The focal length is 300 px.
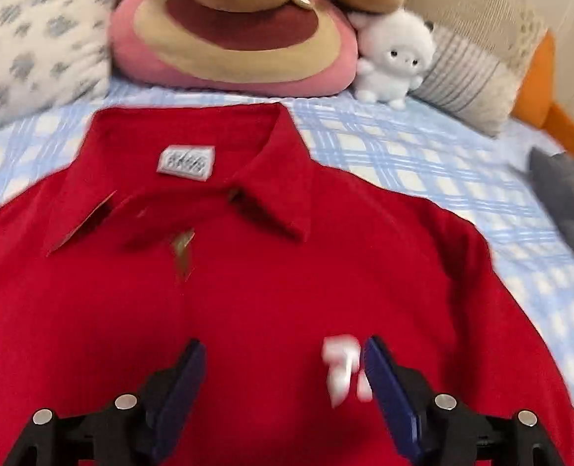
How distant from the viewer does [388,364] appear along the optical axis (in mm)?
91

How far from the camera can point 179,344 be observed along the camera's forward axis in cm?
12.9

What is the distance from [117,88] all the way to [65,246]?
0.304 meters

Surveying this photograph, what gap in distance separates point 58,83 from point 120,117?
20.3cm

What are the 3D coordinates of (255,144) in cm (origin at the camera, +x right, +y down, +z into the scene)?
(-2.5, -7.0, 23.6)

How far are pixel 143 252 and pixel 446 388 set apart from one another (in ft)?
0.615

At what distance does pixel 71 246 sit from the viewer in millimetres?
155

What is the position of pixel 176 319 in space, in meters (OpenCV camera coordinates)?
(-0.054, 0.041, 0.137)

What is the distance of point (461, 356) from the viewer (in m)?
0.146

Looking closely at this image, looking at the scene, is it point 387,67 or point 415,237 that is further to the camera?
point 387,67

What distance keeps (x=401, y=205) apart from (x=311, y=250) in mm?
93

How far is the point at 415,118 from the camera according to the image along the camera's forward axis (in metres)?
0.419

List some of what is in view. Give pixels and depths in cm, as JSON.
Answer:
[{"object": "white chest logo", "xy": [341, 365], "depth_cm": 13.1}, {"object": "red polo shirt", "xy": [260, 281], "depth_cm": 16.0}]

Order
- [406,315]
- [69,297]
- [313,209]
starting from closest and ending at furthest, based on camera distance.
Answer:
1. [69,297]
2. [406,315]
3. [313,209]

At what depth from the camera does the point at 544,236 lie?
27.4 centimetres

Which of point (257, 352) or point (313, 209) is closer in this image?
point (257, 352)

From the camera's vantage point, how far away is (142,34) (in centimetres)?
29.9

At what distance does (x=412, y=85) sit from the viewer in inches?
15.91
